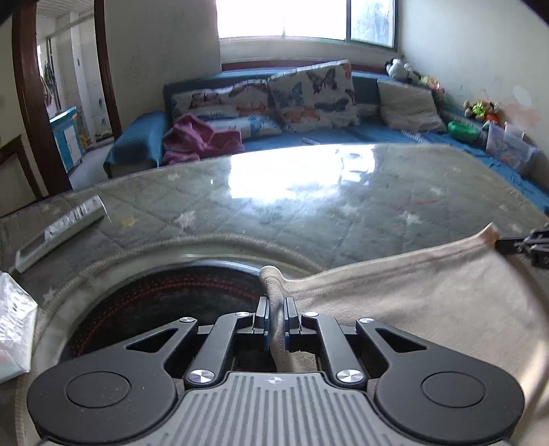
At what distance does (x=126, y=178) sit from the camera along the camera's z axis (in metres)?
0.342

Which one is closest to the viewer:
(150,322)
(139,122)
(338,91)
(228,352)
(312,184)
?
(228,352)

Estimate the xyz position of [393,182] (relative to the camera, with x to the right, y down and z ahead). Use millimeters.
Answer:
(159, -81, 314)

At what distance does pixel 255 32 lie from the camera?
5.867 ft

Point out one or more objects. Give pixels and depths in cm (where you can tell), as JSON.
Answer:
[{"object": "remote control", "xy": [61, 230], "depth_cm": 23.0}, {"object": "cream cloth garment", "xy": [429, 295], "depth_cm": 17.1}, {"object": "glass-topped table", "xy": [308, 206]}]

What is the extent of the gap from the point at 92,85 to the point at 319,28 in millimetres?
3222

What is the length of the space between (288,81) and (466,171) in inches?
54.18

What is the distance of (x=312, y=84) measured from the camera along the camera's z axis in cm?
140.9

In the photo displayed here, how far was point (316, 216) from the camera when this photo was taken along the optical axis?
257mm

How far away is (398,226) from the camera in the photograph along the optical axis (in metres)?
0.244

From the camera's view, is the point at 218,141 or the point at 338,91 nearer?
the point at 218,141

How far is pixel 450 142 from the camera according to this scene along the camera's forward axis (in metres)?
1.376

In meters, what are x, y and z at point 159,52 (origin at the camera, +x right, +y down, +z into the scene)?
(-0.762, -1.237, 1.182)

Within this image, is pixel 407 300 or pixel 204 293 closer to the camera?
pixel 407 300

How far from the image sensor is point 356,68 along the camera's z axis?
1811 millimetres

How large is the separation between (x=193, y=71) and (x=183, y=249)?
1.667m

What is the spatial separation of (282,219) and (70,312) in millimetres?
228

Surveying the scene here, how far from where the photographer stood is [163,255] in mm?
221
